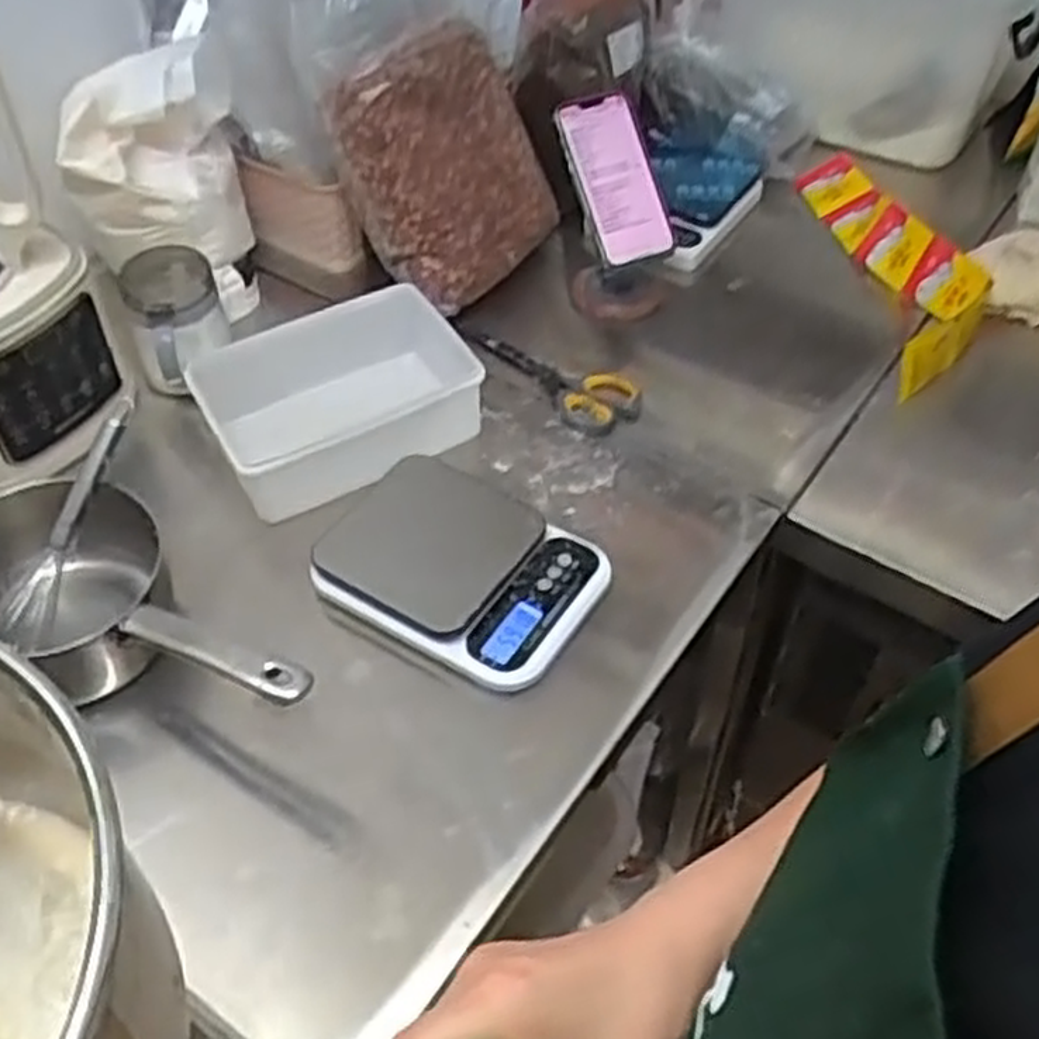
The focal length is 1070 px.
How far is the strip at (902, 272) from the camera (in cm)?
106.4
